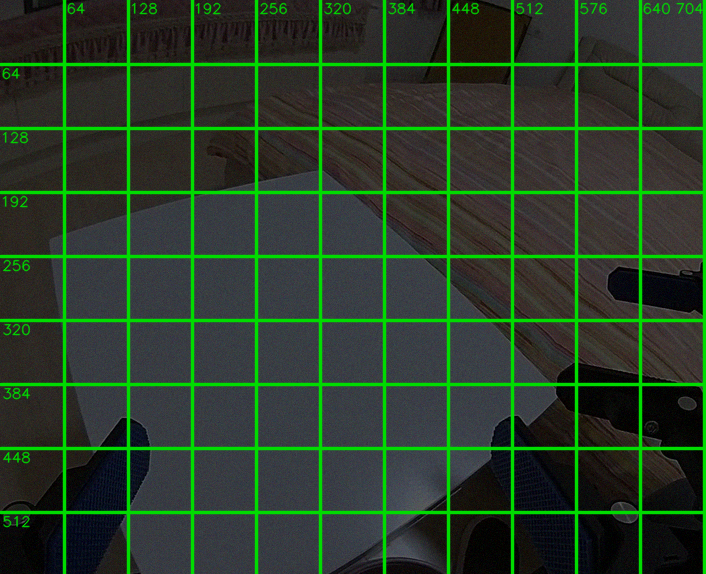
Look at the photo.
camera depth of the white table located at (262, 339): 0.311 m
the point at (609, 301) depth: 0.574 m
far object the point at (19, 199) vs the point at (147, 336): the point at (19, 199)
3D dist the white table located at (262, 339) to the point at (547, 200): 0.697 m
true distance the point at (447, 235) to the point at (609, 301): 0.288 m
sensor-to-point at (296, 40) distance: 1.602 m
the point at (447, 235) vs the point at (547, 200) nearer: the point at (447, 235)
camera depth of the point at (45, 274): 0.921 m
